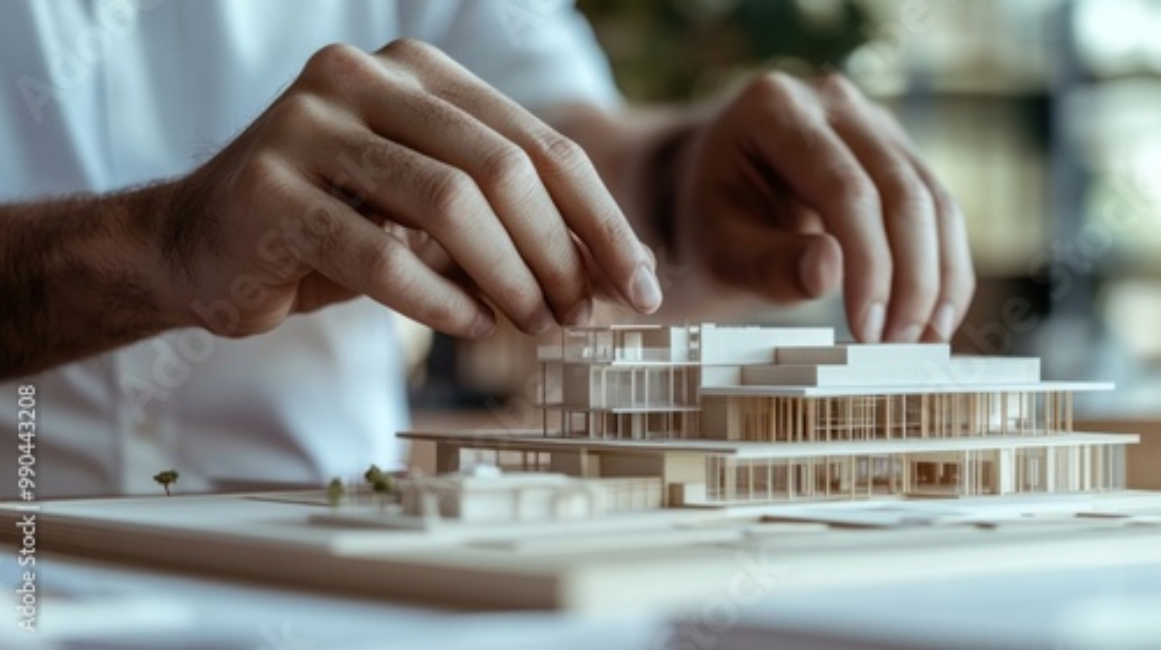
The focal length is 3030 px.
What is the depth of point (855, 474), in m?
0.82
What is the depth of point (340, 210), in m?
0.76
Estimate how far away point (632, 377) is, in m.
0.83
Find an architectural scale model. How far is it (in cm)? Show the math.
Location: (788, 423)
Opposite edges: (412, 437), (1136, 437)
Apparent span = 1136 - 412 = 724 px
True span ≈ 20.0 cm
Distance = focal length * true span / apparent span = 3030 * 20.0 / 724 = 83.7 cm
